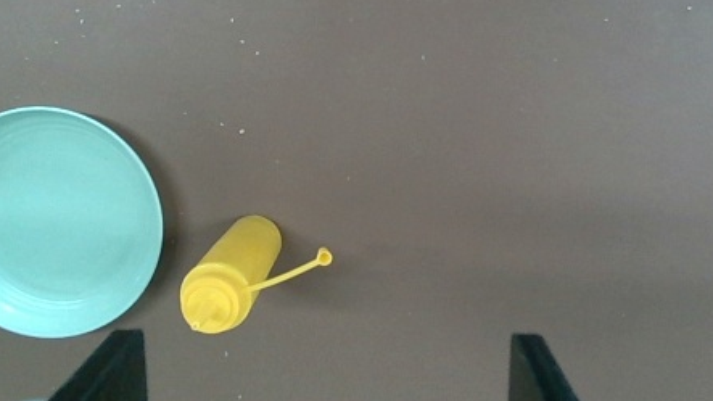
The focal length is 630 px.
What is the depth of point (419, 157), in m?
0.54
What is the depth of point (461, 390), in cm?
56.4
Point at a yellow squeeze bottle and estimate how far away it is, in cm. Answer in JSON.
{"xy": [221, 287], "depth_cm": 40.3}
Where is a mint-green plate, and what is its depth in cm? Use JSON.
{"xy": [42, 203], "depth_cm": 53.9}
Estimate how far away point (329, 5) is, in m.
0.53
